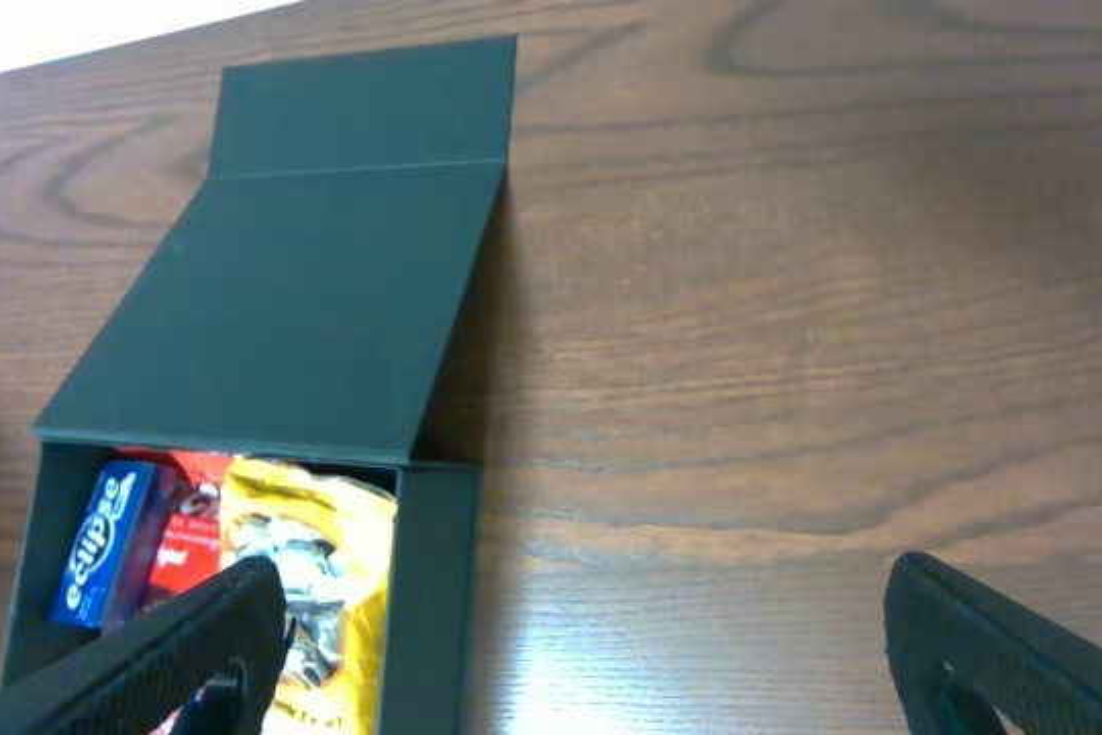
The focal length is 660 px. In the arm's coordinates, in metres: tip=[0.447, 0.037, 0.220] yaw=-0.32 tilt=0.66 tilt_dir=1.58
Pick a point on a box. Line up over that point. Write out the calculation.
Box: pixel (266, 350)
Going straight down, the gripper lands at: (695, 527)
Gap right in the picture ~ -0.195 m
Gap up in the picture ~ 0.081 m
Picture right, in the arm's axes = (cos(yaw), sin(yaw)) = (cos(-0.32), sin(-0.32)) = (0.949, -0.315)
Picture up, in the arm's axes = (-sin(yaw), cos(yaw)) = (0.315, 0.949)
Move = gap right * picture right + gap up * picture up = -0.195 * (0.949, -0.315) + 0.081 * (0.315, 0.949) = (-0.160, 0.138) m
Goal = tip + move = (0.447, 0.037) + (-0.160, 0.138) = (0.287, 0.175) m
Distance to move = sqrt((-0.160)**2 + 0.138**2) = 0.211 m
Lined up to begin with (within 0.02 m)? 0.211 >= 0.02, so no
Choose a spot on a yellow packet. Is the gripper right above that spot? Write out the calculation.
Yellow packet: pixel (311, 521)
Going straight down, the gripper lands at: (695, 527)
Gap right in the picture ~ -0.160 m
Gap up in the picture ~ 0.002 m
Picture right, in the arm's axes = (cos(yaw), sin(yaw)) = (cos(-0.32), sin(-0.32)) = (0.949, -0.315)
Picture up, in the arm's axes = (-sin(yaw), cos(yaw)) = (0.315, 0.949)
Move = gap right * picture right + gap up * picture up = -0.160 * (0.949, -0.315) + 0.002 * (0.315, 0.949) = (-0.151, 0.052) m
Goal = tip + move = (0.447, 0.037) + (-0.151, 0.052) = (0.296, 0.089) m
Distance to move = sqrt((-0.151)**2 + 0.052**2) = 0.160 m
Lined up (within 0.02 m)? 0.160 >= 0.02, so no
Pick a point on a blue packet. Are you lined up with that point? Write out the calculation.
Blue packet: pixel (113, 554)
Going straight down, the gripper lands at: (695, 527)
Gap right in the picture ~ -0.270 m
Gap up in the picture ~ -0.016 m
Picture right, in the arm's axes = (cos(yaw), sin(yaw)) = (cos(-0.32), sin(-0.32)) = (0.949, -0.315)
Picture up, in the arm's axes = (-sin(yaw), cos(yaw)) = (0.315, 0.949)
Move = gap right * picture right + gap up * picture up = -0.270 * (0.949, -0.315) + (-0.016) * (0.315, 0.949) = (-0.261, 0.070) m
Goal = tip + move = (0.447, 0.037) + (-0.261, 0.070) = (0.186, 0.107) m
Distance to move = sqrt((-0.261)**2 + 0.070**2) = 0.270 m
Lined up (within 0.02 m)? 0.270 >= 0.02, so no
